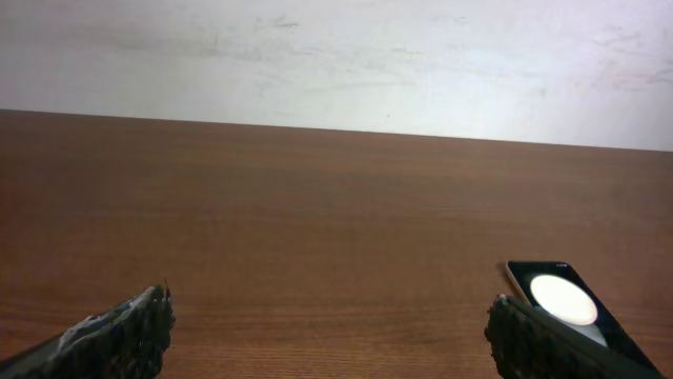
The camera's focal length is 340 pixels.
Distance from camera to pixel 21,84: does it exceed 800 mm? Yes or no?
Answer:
No.
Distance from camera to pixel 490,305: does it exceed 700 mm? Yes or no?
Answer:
No.
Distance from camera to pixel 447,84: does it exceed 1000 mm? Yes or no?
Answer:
No.
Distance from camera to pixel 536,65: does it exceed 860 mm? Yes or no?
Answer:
No.
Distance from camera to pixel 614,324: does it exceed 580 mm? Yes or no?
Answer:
No.
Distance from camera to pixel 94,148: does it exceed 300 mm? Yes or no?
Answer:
Yes.
